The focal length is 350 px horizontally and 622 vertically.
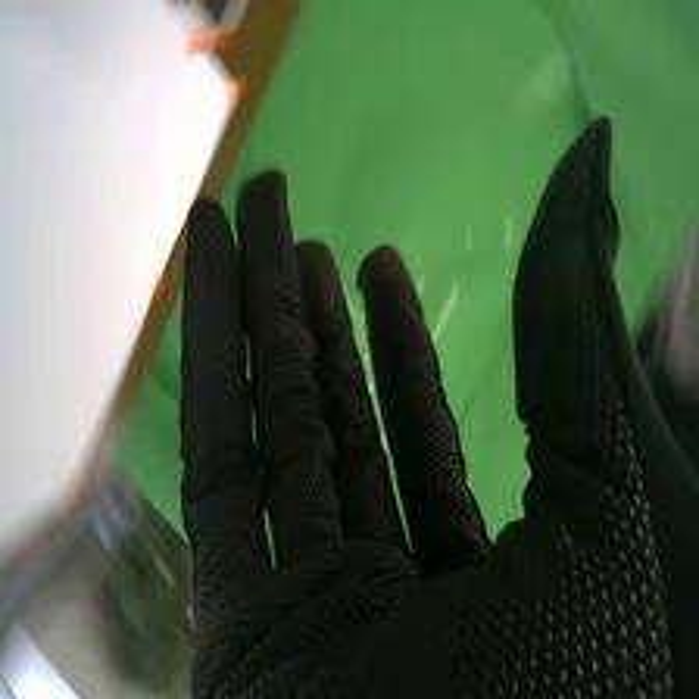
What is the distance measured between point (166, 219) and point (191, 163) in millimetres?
38

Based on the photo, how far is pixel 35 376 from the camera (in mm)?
249

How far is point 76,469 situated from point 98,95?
262mm

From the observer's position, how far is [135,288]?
32.9cm

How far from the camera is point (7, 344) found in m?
0.215

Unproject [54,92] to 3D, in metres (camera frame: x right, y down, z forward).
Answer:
(-0.153, -0.073, 0.179)

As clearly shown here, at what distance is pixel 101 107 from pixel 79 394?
174 mm

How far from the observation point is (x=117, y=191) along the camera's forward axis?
0.252 m

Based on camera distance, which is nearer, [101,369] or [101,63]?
[101,63]

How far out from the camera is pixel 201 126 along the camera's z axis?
0.322 m

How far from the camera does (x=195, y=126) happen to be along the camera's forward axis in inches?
12.28

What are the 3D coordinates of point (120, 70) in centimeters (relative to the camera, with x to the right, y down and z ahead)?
(-14.0, -9.4, 21.0)

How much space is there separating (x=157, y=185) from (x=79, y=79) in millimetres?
108

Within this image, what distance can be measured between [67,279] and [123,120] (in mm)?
74

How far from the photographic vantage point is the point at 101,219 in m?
0.249

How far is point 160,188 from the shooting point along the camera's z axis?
0.301 m

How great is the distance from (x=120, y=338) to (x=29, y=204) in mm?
163

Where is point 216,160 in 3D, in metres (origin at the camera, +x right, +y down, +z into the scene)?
(-0.147, -0.113, 0.379)

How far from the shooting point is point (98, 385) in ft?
1.102
